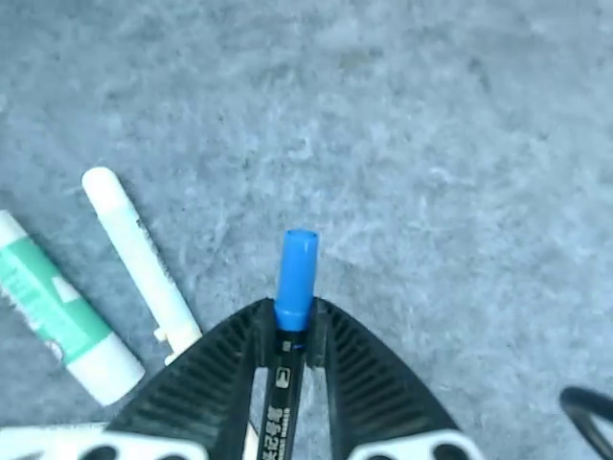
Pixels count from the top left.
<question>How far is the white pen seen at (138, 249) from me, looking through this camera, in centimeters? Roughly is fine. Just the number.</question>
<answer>15</answer>
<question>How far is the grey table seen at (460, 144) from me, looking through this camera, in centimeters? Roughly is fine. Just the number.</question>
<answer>14</answer>
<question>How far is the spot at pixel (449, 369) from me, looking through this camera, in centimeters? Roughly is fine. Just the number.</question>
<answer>17</answer>
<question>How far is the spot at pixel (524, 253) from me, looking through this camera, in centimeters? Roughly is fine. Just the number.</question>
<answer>15</answer>
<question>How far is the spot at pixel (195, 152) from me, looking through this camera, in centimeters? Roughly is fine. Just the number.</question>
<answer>15</answer>
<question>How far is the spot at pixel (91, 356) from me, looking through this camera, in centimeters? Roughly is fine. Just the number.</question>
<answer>16</answer>
